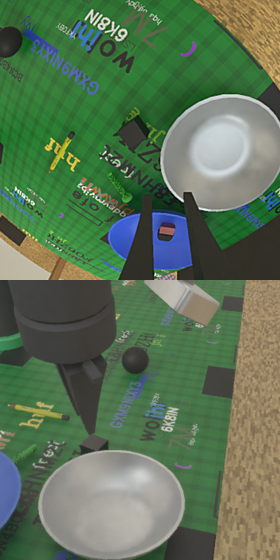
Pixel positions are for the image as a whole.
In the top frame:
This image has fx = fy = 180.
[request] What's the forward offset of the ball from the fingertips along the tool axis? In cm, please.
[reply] 9.1 cm
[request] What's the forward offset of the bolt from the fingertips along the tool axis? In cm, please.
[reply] 7.6 cm
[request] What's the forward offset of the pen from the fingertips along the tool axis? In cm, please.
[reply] 9.4 cm
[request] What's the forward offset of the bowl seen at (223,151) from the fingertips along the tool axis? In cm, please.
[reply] 7.2 cm
